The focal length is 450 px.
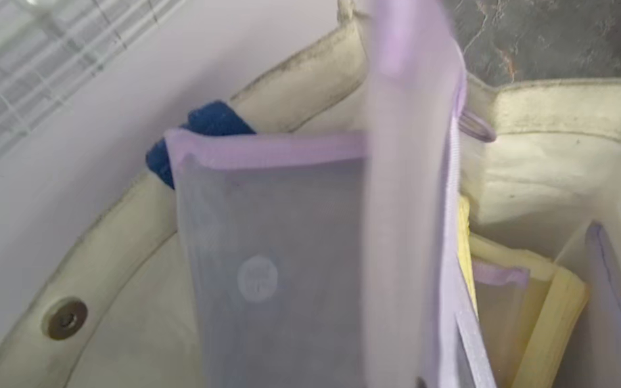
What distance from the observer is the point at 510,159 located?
0.609ft

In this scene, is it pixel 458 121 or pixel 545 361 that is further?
pixel 545 361

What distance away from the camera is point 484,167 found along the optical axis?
0.641ft

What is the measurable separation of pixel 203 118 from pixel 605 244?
6.75 inches

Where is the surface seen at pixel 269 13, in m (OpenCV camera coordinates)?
(-0.031, -0.135, 0.359)

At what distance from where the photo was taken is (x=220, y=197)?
0.16m

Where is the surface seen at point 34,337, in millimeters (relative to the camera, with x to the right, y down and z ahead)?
(-94, 45, 181)

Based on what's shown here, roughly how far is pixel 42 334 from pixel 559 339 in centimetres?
20.6

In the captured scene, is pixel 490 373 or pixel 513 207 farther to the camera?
pixel 513 207

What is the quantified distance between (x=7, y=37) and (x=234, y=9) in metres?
0.26

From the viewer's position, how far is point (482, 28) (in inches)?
16.99

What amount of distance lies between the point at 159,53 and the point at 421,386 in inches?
11.53

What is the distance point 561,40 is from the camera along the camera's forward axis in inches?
15.77

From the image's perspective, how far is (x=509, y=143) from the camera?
174mm

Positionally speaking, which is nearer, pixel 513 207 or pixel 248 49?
pixel 513 207

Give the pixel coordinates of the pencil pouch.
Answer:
(402, 182)

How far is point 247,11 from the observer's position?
34.7 centimetres

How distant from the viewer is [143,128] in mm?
351
